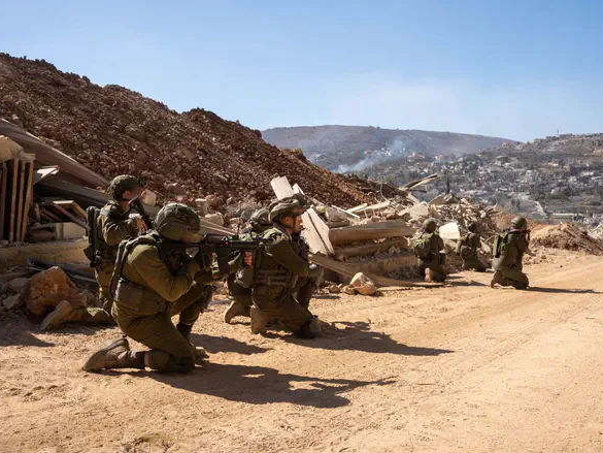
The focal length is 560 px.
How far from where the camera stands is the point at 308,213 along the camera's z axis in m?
12.3

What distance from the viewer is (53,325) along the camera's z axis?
685 centimetres

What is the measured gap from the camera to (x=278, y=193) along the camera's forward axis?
1339cm

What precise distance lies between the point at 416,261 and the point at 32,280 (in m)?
9.21

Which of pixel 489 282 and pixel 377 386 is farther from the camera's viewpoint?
pixel 489 282

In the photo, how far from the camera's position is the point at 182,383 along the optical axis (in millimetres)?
5199

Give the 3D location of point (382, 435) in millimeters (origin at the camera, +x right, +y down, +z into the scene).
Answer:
(592, 1519, 4072)

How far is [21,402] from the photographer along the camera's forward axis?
182 inches

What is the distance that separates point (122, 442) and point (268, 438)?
101cm

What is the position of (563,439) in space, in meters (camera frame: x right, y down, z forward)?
(1.91, 1.55, 4.04)

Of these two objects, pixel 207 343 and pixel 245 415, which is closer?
pixel 245 415

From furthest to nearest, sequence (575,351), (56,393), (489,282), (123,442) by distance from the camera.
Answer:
(489,282) > (575,351) > (56,393) > (123,442)

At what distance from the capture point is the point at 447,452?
382 centimetres

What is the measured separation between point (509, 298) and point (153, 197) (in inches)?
309

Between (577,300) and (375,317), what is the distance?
14.3 feet

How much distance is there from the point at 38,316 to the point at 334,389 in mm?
4038

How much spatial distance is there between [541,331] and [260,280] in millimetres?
3906

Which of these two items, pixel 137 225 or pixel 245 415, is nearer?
pixel 245 415

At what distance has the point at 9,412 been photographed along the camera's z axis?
14.5 ft

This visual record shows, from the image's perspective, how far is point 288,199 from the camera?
7.31m

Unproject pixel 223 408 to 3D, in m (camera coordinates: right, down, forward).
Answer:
(-0.64, 1.48, 4.62)

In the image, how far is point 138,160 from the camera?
16.9 metres

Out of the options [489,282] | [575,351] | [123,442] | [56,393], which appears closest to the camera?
[123,442]
